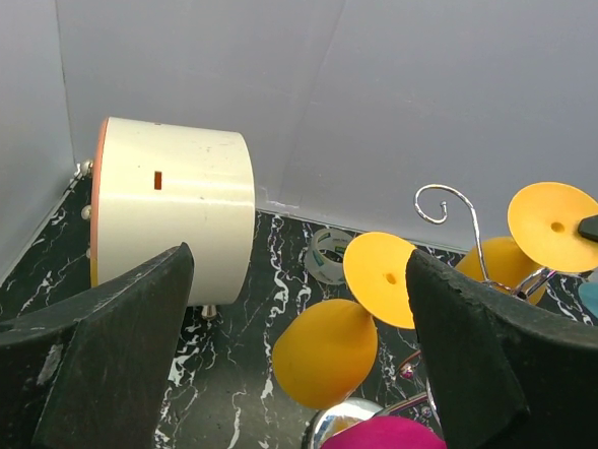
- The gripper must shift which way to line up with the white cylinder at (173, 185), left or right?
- left
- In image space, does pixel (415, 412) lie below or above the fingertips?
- below
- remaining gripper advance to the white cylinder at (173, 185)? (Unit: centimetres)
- approximately 21.1 cm
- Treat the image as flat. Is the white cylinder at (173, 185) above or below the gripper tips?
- above
